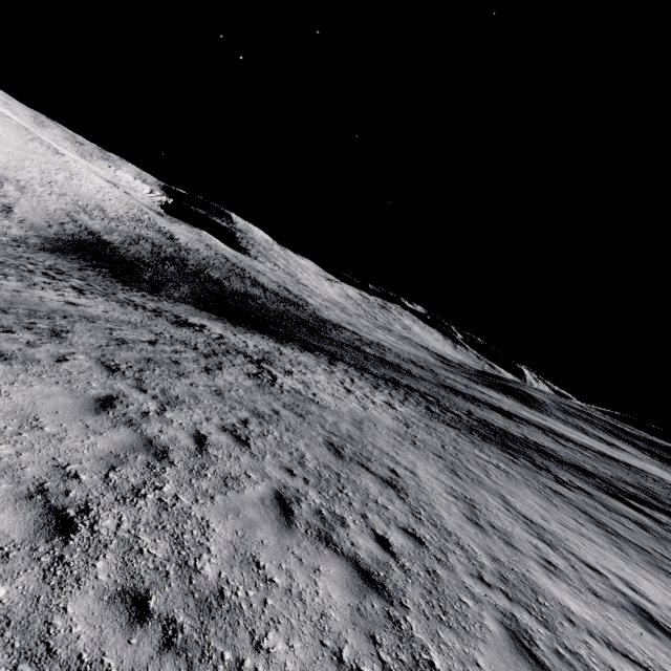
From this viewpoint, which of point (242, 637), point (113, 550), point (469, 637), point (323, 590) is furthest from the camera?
point (469, 637)

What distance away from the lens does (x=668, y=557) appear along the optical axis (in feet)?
43.2

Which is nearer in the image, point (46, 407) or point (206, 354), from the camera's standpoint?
point (46, 407)

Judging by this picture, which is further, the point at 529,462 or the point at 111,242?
the point at 111,242

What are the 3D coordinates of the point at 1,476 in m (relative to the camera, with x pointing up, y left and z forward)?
(-1.65, 3.90, 3.92)

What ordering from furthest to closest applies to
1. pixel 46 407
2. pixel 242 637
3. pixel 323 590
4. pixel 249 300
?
1. pixel 249 300
2. pixel 46 407
3. pixel 323 590
4. pixel 242 637

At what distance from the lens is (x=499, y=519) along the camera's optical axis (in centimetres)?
988

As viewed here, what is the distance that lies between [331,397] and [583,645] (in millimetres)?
12553

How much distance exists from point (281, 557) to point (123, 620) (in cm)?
203

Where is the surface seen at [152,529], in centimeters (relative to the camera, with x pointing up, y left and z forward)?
(-237, 223, 409)

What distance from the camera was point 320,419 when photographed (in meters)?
12.2

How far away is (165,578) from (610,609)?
30.6 ft

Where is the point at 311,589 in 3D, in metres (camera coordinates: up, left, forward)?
(-3.21, 0.30, 4.23)

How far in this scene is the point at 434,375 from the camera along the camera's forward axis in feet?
190

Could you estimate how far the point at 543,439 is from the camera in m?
30.6

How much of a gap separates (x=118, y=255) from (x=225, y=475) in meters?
76.0

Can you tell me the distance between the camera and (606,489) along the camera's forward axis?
20.7 m

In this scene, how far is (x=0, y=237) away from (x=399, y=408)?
200 ft

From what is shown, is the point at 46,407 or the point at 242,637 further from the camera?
the point at 46,407

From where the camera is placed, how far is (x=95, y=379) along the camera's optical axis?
769 centimetres

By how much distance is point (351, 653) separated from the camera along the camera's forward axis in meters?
3.60

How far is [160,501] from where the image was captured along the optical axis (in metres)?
4.64

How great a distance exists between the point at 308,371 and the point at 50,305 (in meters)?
14.0
